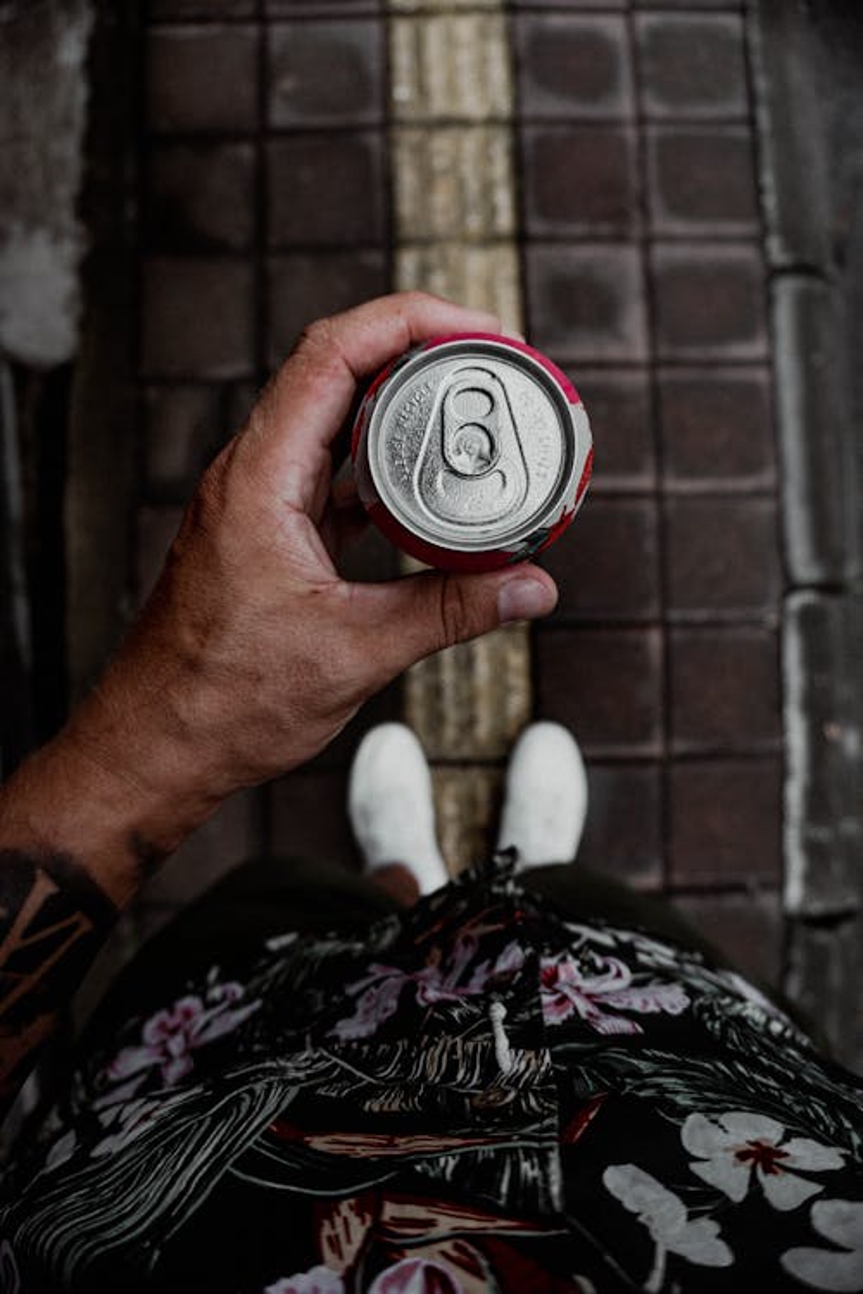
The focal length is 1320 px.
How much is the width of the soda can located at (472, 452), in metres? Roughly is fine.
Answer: Maybe 0.06 metres.
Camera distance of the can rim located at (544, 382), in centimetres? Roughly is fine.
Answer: Around 35 centimetres.
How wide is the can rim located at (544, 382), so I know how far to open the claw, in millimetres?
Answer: Best guess: 57 millimetres.
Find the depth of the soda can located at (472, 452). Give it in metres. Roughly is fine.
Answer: The depth is 0.34 metres.
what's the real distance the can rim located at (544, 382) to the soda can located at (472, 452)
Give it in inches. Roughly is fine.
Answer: About 1 inch.
